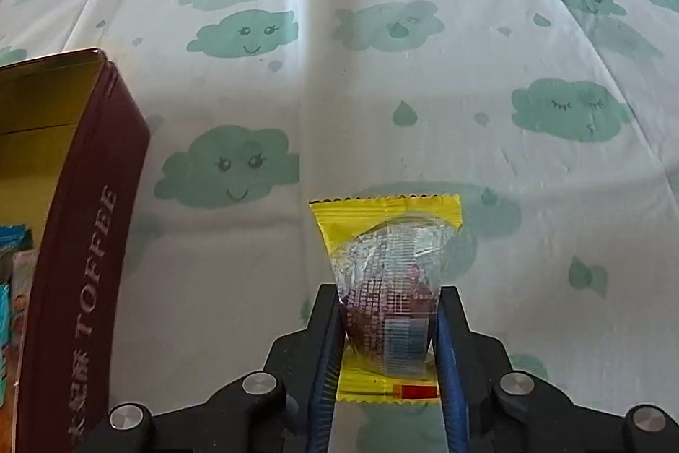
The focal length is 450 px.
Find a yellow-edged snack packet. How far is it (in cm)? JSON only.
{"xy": [382, 245], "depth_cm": 11.2}
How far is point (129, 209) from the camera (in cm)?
16.7
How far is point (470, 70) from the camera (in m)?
0.222
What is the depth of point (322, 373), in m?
0.080
